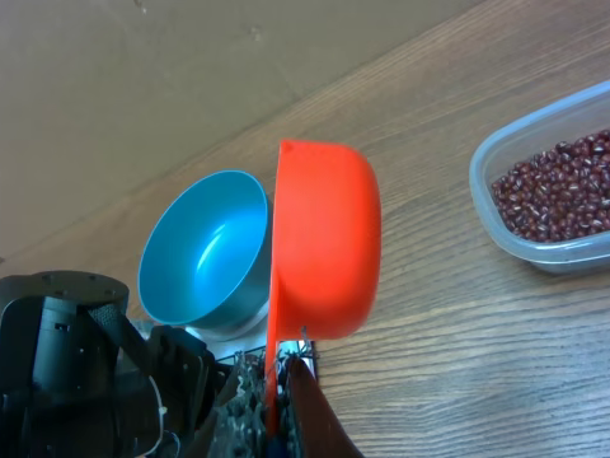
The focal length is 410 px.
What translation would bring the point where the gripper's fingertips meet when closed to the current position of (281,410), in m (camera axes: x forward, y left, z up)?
(-0.021, -0.001, 0.002)

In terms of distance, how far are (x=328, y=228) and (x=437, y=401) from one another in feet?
0.906

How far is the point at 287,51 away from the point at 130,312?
1.390 feet

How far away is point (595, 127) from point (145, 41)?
0.506 metres

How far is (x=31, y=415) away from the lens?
205 millimetres

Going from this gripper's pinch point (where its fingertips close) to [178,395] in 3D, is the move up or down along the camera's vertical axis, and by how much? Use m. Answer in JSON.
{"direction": "down", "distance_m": 0.084}

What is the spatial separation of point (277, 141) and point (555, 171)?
0.366 metres

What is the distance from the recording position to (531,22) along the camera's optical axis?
456mm

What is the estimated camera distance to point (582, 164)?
0.306m

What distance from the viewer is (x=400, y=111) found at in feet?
1.617

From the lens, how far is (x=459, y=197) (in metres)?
0.396

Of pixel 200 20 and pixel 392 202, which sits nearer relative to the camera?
pixel 392 202

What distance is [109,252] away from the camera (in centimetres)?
68.8

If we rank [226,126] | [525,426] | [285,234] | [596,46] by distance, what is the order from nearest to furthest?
[285,234] → [525,426] → [596,46] → [226,126]

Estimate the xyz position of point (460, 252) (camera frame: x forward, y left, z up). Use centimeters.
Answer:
(36.9, -13.6, -2.1)

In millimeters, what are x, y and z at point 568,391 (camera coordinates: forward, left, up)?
(282, -175, -108)

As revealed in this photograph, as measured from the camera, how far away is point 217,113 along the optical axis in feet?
2.063

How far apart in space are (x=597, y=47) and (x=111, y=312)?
47.3cm

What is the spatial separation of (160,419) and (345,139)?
376 mm

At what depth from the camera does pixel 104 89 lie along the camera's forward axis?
1.904ft

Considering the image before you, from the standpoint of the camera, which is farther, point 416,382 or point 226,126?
point 226,126

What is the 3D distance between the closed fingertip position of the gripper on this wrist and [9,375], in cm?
17.8

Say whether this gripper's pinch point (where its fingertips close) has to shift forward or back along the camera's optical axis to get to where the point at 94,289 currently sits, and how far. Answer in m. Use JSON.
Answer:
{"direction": "forward", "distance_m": 0.137}

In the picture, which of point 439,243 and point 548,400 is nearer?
point 548,400

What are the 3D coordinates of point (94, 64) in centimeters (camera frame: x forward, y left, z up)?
(54.9, 29.0, 22.7)

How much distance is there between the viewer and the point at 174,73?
0.569 meters

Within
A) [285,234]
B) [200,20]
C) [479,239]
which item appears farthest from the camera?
[200,20]
